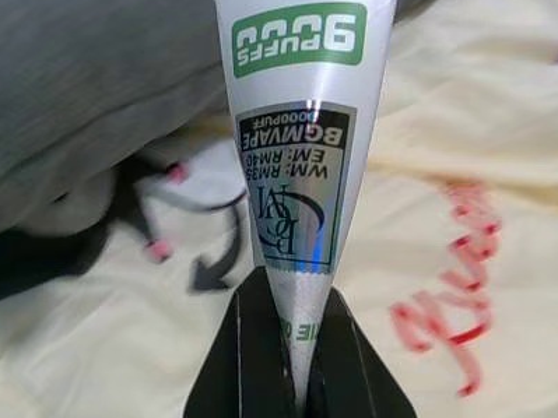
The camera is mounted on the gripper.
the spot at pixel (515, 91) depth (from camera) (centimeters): 30.1
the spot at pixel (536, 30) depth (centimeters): 33.3
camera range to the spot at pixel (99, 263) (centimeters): 20.5
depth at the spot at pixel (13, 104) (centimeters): 13.7
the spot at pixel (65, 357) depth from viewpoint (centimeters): 19.0
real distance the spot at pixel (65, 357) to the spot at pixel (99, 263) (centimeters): 3.5
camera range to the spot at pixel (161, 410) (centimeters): 18.4
